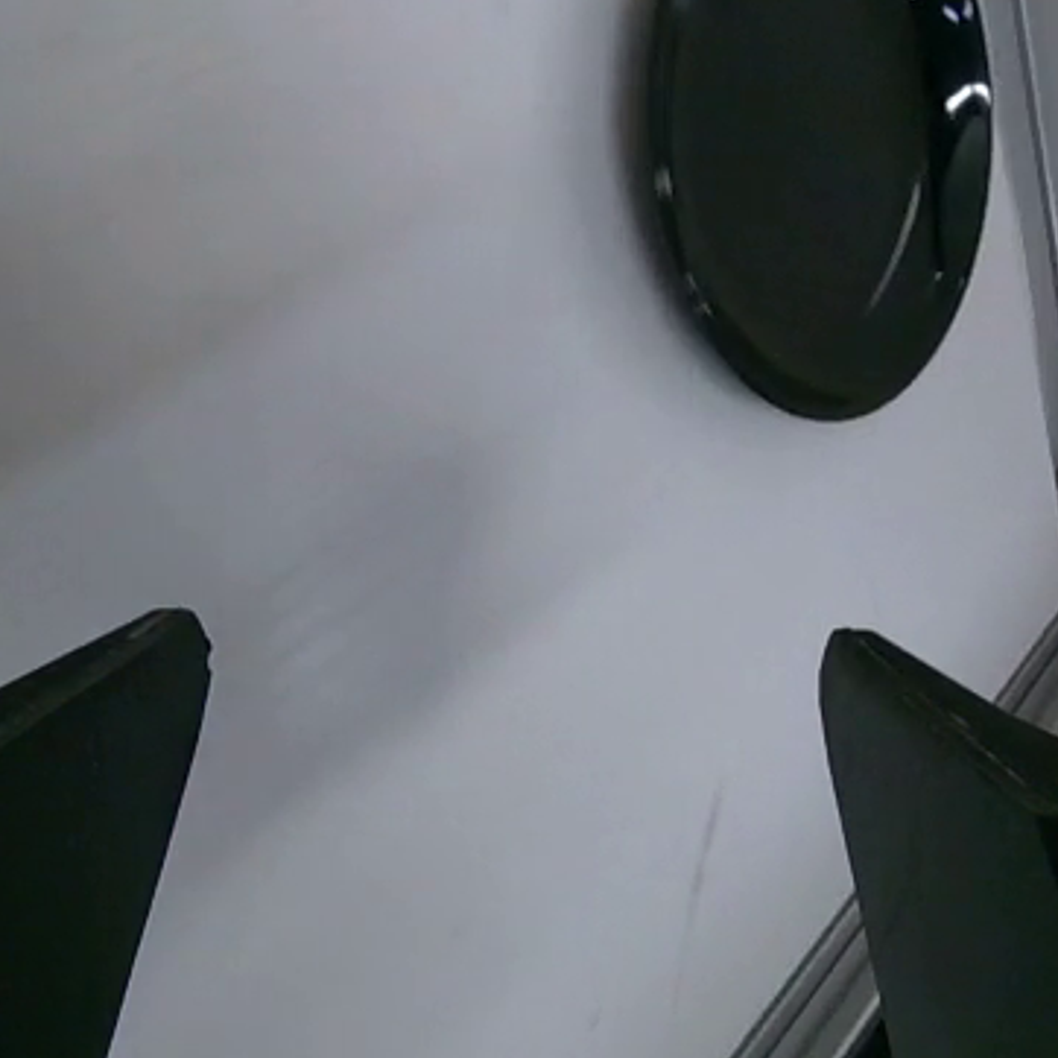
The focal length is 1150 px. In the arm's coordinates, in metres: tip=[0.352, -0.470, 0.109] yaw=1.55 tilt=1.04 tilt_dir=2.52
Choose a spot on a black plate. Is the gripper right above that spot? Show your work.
Black plate: pixel (822, 118)
Spot straight below the gripper: (205, 576)
Error right in the image ≈ 0.177 m
Error up in the image ≈ 0.110 m
Image right, in the arm's axes = (cos(yaw), sin(yaw)) = (cos(1.55), sin(1.55)) = (0.021, 1.000)
Image up, in the arm's axes = (-sin(yaw), cos(yaw)) = (-1.000, 0.021)
Move = error right * image right + error up * image up = 0.177 * (0.021, 1.000) + 0.110 * (-1.000, 0.021) = (-0.106, 0.179) m
Goal = tip + move = (0.352, -0.470) + (-0.106, 0.179) = (0.246, -0.291) m
Length of the move = sqrt((-0.106)^2 + 0.179^2) = 0.208 m
Lined up (within 0.02 m)? 0.208 >= 0.02, so no
